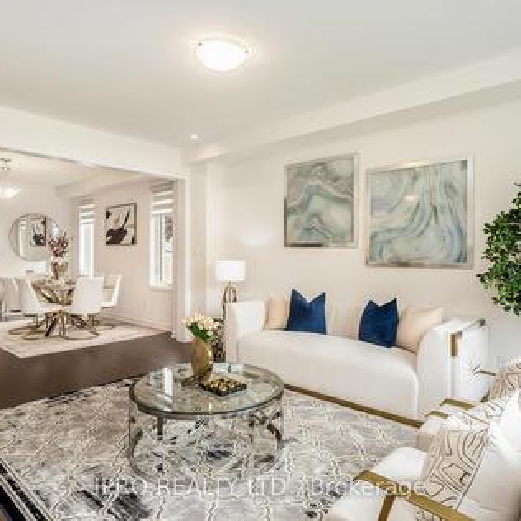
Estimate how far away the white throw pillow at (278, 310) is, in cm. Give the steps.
Edges: (278, 295), (275, 329)
Real span ~ 38.5 cm
Apparent span = sqrt((278 - 275)**2 + (329 - 295)**2) = 34 px
Focal length ~ 400 px
Distance from the camera = focal length * real span / apparent span = 400 * 38.5 / 34 = 452.9 cm
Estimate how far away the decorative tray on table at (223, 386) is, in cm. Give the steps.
Edges: (205, 379), (244, 390)
Real span ~ 26.5 cm
Apparent span = sqrt((244 - 205)**2 + (390 - 379)**2) = 41 px
Distance from the camera = focal length * real span / apparent span = 400 * 26.5 / 41 = 258.5 cm
